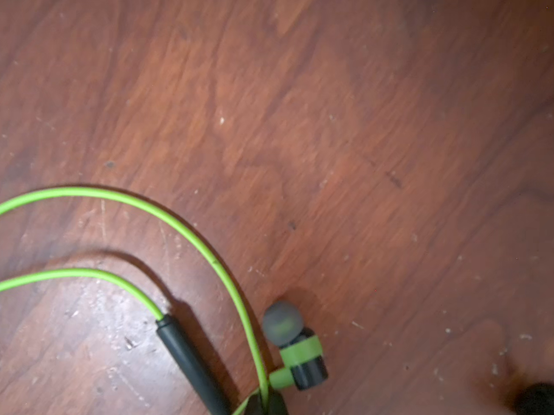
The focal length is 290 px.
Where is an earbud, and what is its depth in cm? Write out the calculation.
Pixel: (291, 337)
Endpoints: (286, 302), (301, 390)
Span in the image = √((301 - 286)² + (390 - 302)²) = 89 px
Actual span ≈ 2.6 cm
Depth = focal length × actual span / span in the image = 290 × 2.6 / 89 = 8.5 cm
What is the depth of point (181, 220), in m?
0.084
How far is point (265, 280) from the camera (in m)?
0.087
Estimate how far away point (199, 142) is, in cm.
8.0
